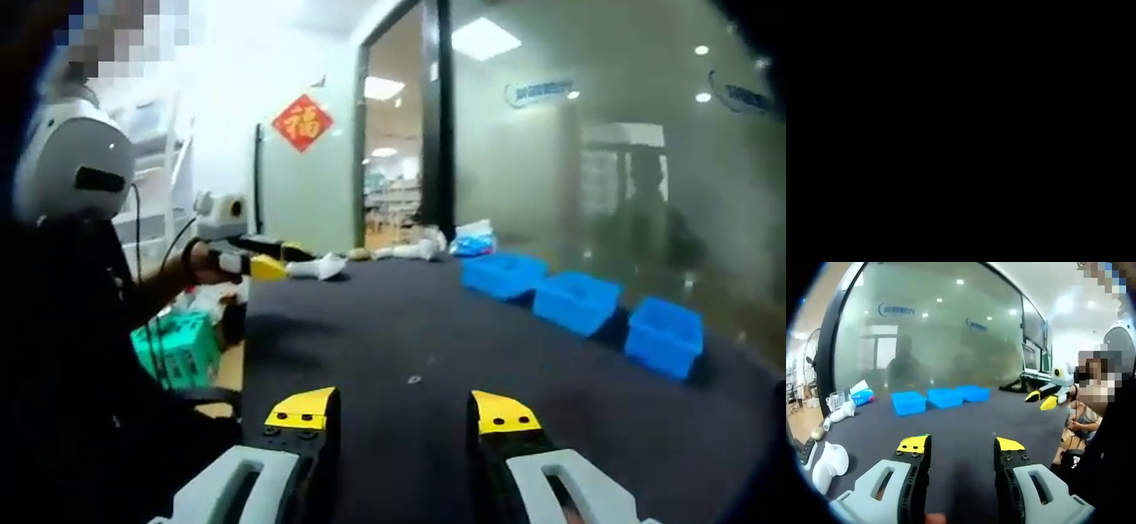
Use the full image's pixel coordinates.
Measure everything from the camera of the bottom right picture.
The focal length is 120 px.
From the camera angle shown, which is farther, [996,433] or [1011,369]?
[1011,369]

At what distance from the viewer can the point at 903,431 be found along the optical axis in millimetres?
301

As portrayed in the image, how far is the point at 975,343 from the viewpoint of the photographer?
863mm

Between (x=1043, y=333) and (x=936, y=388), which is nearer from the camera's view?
(x=936, y=388)

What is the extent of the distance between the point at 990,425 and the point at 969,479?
0.765ft

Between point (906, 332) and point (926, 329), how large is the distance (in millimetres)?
138

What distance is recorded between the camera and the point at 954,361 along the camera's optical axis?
2.579 feet

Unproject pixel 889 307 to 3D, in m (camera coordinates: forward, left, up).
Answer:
(0.467, 0.475, 0.519)

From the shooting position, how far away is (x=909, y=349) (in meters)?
0.604

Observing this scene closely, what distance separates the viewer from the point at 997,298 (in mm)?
946

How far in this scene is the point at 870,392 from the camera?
0.438 metres

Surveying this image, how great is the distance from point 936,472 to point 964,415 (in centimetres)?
29.8

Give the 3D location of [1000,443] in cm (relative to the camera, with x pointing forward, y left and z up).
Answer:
(9.1, -3.2, -4.6)

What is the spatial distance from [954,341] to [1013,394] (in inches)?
22.52

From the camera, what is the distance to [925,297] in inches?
22.97

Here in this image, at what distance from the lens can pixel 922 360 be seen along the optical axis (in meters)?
0.661

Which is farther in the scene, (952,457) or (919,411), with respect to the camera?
(919,411)
